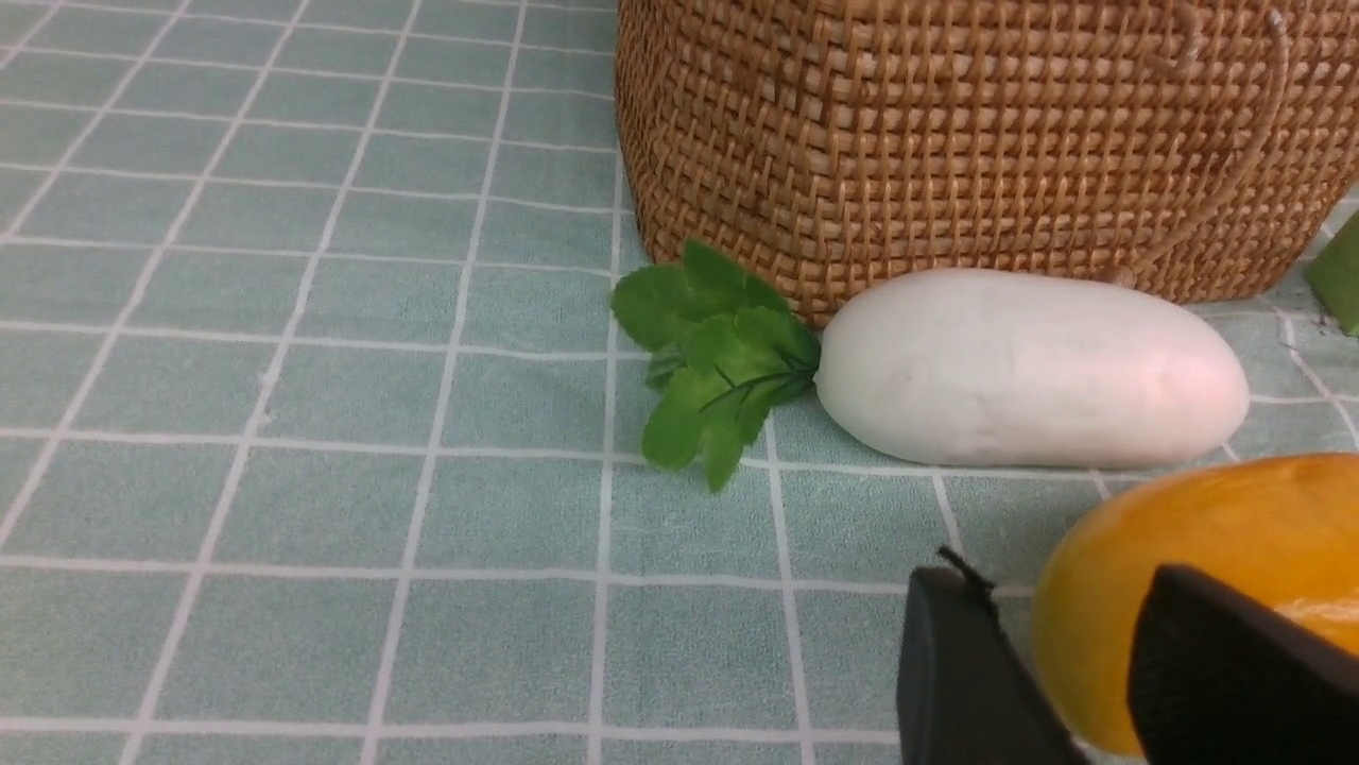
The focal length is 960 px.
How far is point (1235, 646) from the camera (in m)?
0.098
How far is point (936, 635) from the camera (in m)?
0.095
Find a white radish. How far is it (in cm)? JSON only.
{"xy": [998, 368], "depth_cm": 24.6}
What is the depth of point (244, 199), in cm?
32.8
